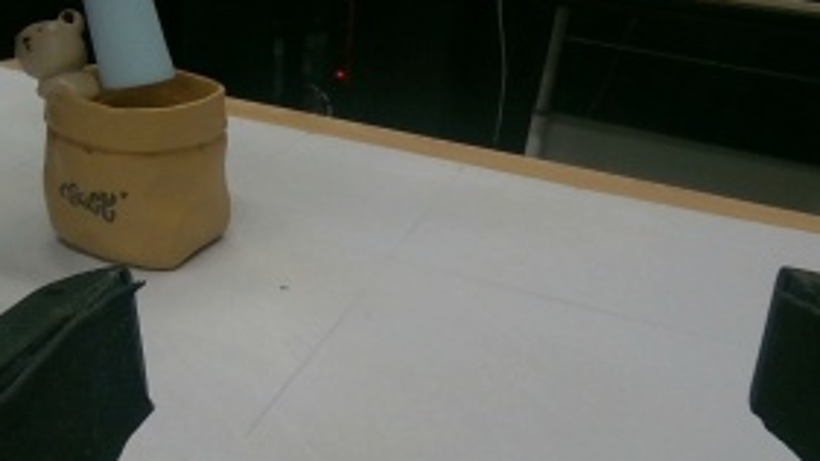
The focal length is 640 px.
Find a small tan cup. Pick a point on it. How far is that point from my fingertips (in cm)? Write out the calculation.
Where the fingertips would meet: at (445, 308), depth: about 11.2 cm
Small tan cup: at (135, 191), depth: about 27.2 cm
Ahead = object depth - fingertip depth = 27.2 - 11.2 = 16.0 cm
Right of the fingertips: about -12.0 cm
Down from the fingertips: about -4.1 cm
Distance = sqrt(ahead^2 + right^2 + down^2) = sqrt(16.0^2 + (-12.0)^2 + (-4.1)^2) = 20.4 cm
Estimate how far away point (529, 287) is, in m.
0.309
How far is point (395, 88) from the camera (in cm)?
183.8
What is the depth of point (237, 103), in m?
0.582
